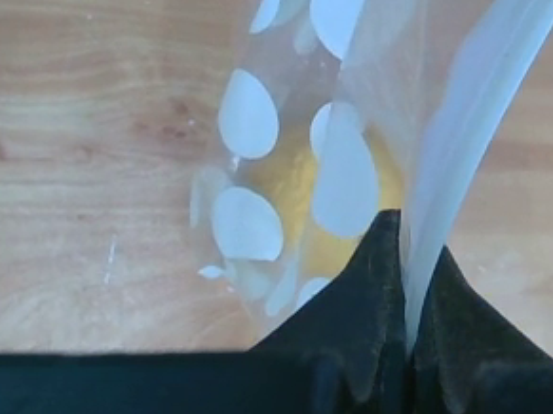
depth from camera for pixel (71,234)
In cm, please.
34.4 cm
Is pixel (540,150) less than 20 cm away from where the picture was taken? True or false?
false
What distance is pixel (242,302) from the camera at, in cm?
34.9 cm
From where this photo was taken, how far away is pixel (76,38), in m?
0.339 m
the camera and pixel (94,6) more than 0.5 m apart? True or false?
false
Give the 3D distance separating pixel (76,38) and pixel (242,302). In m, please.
0.137 m
